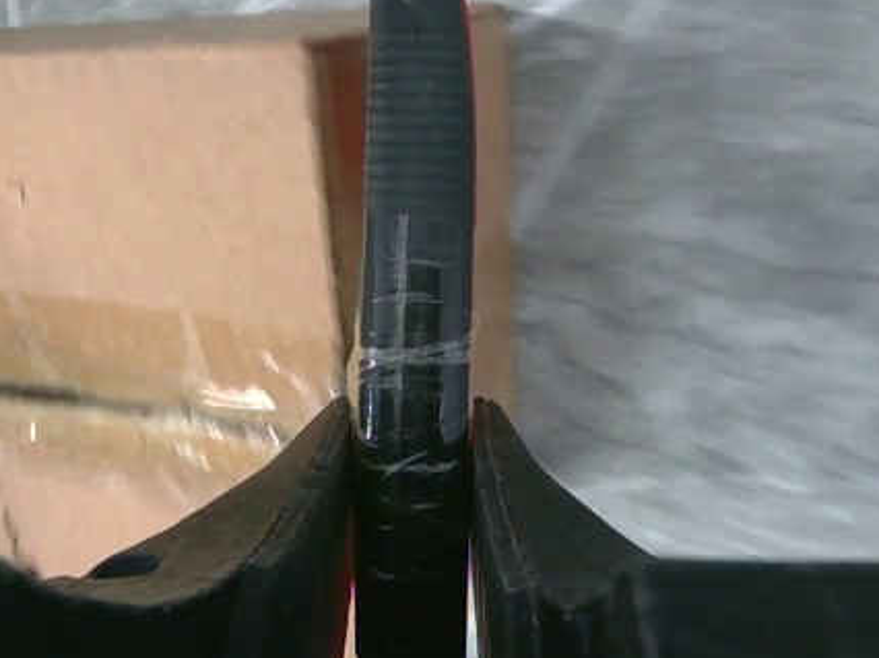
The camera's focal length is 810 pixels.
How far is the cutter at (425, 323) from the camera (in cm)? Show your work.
Actual size: about 1.7 cm
Edge pixels: (359, 323), (470, 324)
Apparent size = sqrt((470 - 359)^2 + (324 - 323)^2) = 111 px
Depth = focal length * actual size / apparent size = 810 * 1.7 / 111 = 12.4 cm
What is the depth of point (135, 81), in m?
0.147
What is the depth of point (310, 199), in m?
0.142
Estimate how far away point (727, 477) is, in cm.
24.9
